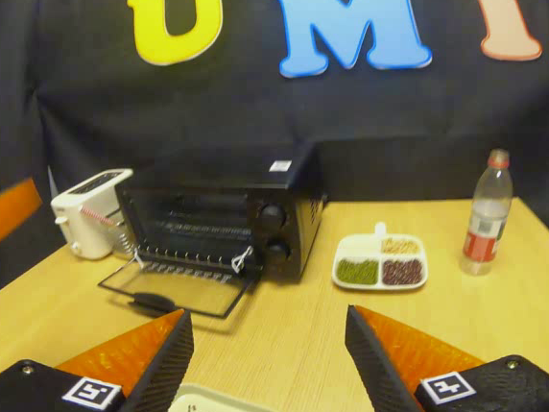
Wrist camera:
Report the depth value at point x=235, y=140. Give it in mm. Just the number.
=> 736
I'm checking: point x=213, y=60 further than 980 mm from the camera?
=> no
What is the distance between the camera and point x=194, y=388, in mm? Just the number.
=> 294
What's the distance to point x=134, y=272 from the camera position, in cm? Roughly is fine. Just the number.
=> 55
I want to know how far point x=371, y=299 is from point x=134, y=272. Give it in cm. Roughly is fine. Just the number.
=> 44
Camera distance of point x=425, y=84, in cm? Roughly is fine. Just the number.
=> 55
